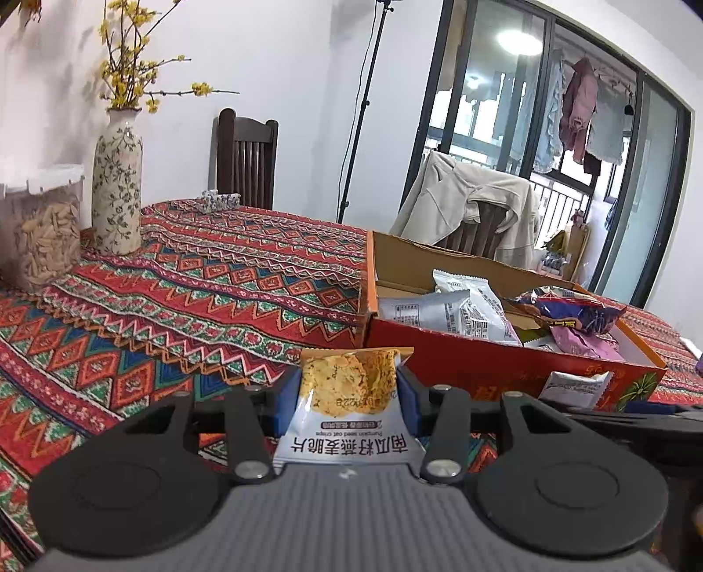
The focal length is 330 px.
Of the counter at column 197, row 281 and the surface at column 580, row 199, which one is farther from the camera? the surface at column 580, row 199
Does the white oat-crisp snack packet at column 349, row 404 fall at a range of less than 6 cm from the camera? no
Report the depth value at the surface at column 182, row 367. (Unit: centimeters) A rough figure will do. 22 cm
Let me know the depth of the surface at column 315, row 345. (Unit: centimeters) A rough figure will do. 28 cm
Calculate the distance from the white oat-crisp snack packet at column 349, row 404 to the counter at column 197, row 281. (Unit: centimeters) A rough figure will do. 28 cm
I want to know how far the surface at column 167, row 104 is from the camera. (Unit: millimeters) 511 mm
